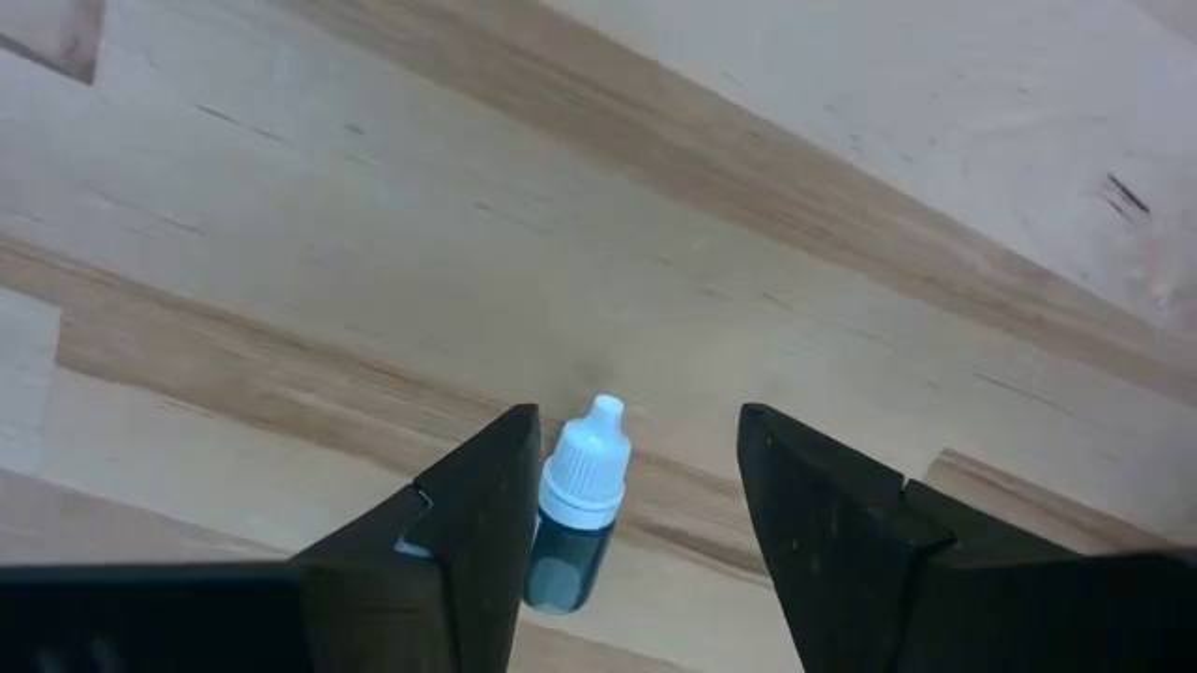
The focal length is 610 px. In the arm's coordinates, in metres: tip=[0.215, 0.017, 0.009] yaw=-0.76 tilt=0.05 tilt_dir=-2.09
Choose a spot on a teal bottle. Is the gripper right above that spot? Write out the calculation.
Teal bottle: at (567, 515)
Going straight down, the gripper lands at: (644, 379)
Gap right in the image: about -0.016 m
Gap up in the image: about -0.019 m
Image right, in the arm's axes = (cos(yaw), sin(yaw)) = (cos(-0.76), sin(-0.76)) = (0.725, -0.689)
Image up, in the arm's axes = (-sin(yaw), cos(yaw)) = (0.689, 0.725)
Move = gap right * image right + gap up * image up = -0.016 * (0.725, -0.689) + (-0.019) * (0.689, 0.725) = (-0.025, -0.003) m
Target = tip + move = (0.215, 0.017) + (-0.025, -0.003) = (0.190, 0.014) m
Length of the move = sqrt((-0.025)^2 + (-0.003)^2) = 0.025 m
Lined up (within 0.02 m)? 0.025 >= 0.02, so no
